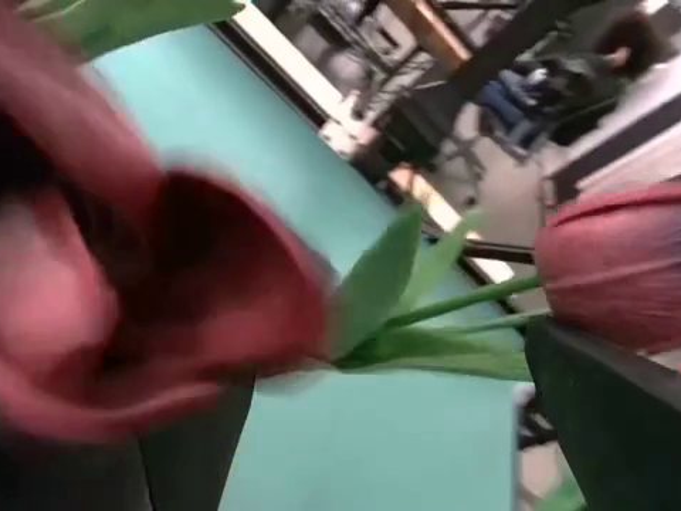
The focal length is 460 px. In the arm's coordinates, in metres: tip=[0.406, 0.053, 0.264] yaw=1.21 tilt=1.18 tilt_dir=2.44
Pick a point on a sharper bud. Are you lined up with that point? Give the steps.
Sharper bud: pixel (673, 263)
Spot straight below the gripper: below the picture
Offset right in the picture ≈ 0.025 m
Offset up in the picture ≈ 0.001 m
Picture right, in the arm's axes = (cos(yaw), sin(yaw)) = (cos(1.21), sin(1.21)) = (0.353, 0.936)
Picture up, in the arm's axes = (-sin(yaw), cos(yaw)) = (-0.936, 0.353)
Move = offset right * picture right + offset up * picture up = 0.025 * (0.353, 0.936) + 0.001 * (-0.936, 0.353) = (0.008, 0.024) m
Target = tip + move = (0.406, 0.053) + (0.008, 0.024) = (0.414, 0.077) m
Distance to move = sqrt(0.008^2 + 0.024^2) = 0.025 m
Lined up (within 0.02 m)? 0.025 >= 0.02, so no
